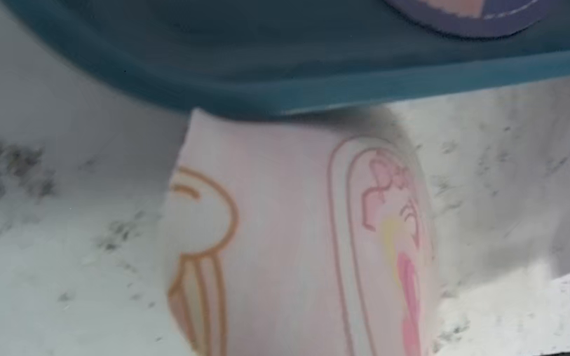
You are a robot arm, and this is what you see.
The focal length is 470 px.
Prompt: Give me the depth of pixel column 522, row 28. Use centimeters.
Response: 21.5

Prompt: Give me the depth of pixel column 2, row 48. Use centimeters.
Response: 17.6

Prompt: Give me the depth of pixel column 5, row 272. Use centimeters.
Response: 17.4

